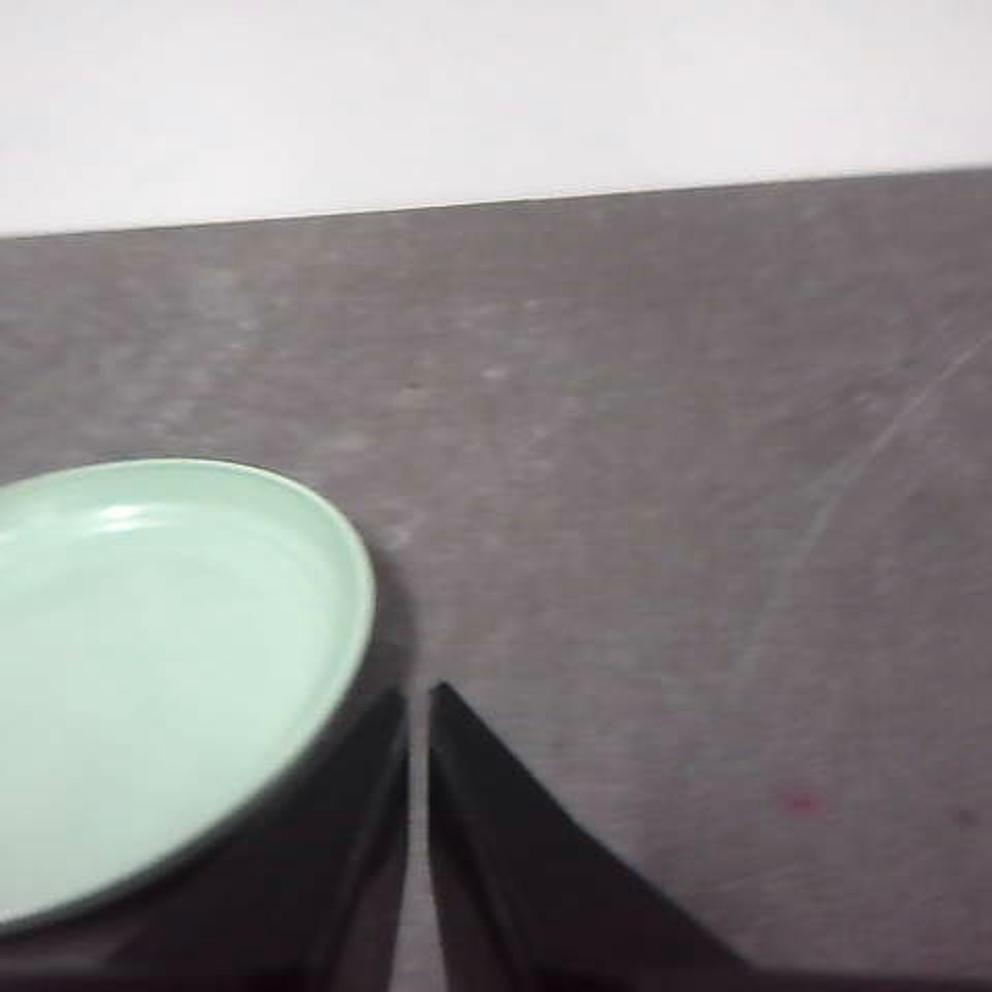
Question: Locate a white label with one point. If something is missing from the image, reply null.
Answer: null

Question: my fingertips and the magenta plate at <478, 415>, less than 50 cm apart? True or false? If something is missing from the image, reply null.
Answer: null

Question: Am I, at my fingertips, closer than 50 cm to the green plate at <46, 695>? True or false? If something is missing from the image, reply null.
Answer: True

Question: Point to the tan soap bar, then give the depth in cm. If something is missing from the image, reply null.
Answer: null

